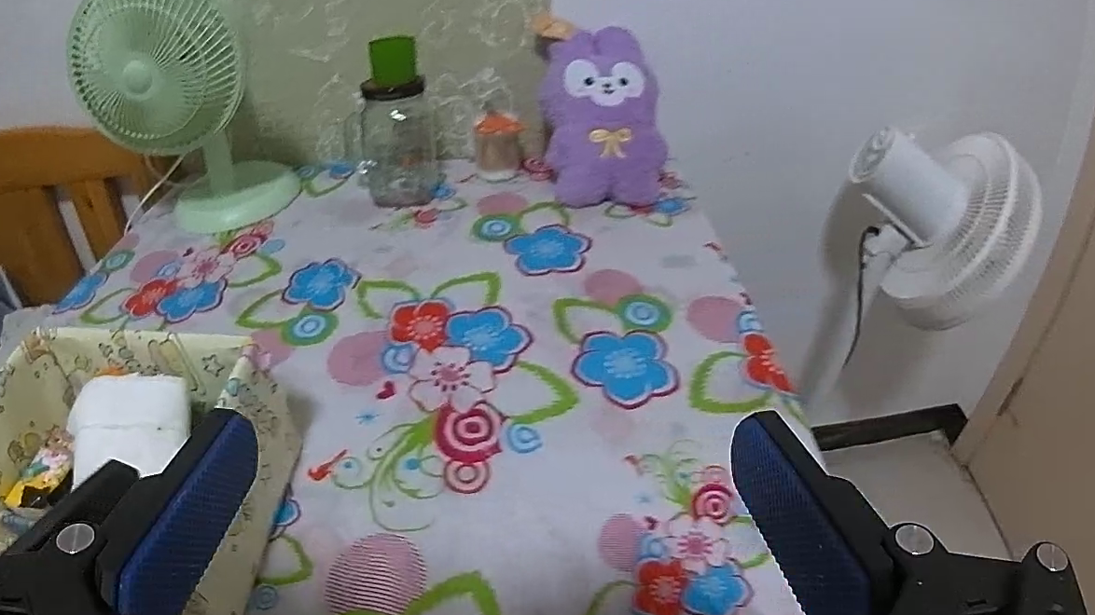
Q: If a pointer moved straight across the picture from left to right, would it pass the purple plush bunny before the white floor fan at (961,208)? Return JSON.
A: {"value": "yes"}
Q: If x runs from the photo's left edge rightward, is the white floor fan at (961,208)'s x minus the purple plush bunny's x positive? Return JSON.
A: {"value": "yes"}
